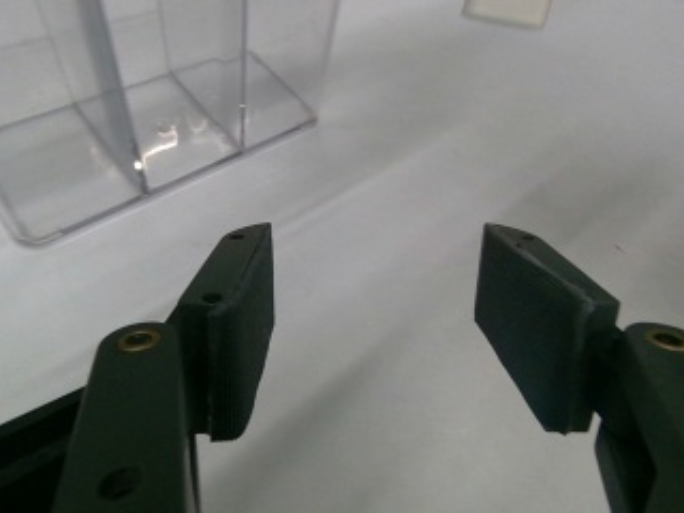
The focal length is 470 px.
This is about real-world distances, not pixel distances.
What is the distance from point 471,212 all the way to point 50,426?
16.7cm

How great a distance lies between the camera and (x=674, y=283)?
0.197 meters

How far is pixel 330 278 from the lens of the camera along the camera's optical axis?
16.6 centimetres

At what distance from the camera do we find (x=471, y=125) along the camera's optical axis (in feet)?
0.750

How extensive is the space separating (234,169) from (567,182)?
0.154 meters

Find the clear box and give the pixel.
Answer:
(127, 101)

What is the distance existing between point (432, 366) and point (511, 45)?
21.8 cm

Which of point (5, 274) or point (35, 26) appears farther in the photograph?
point (5, 274)

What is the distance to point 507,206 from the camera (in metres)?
0.203

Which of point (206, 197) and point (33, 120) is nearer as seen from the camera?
point (33, 120)

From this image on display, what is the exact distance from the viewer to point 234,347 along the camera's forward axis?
7.8 cm

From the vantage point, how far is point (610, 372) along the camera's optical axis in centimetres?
7.1

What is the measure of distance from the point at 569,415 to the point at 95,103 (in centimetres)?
14.2

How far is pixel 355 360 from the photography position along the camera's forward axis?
15.1 cm

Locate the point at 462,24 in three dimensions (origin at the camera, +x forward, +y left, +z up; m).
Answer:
(0.281, -0.074, 0.141)

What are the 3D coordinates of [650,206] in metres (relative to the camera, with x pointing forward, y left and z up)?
(0.222, -0.150, 0.024)

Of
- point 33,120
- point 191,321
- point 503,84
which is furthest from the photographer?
point 503,84

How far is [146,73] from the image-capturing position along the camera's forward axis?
13.2cm
